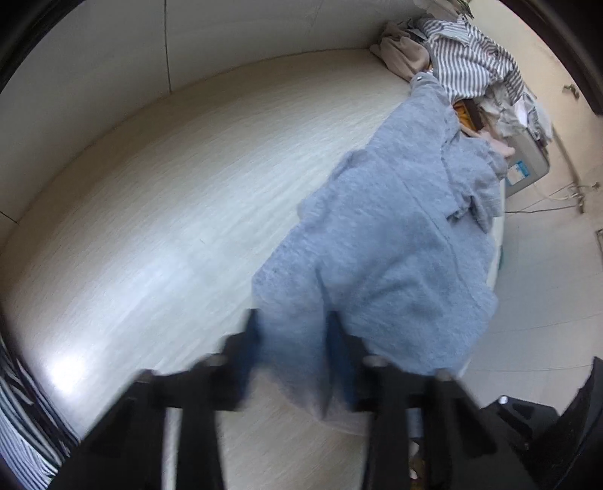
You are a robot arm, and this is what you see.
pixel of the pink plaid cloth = no pink plaid cloth visible
front-most of pixel column 428, row 224, pixel column 432, row 95 = pixel column 428, row 224
pale wood-grain table position in the image = column 151, row 196
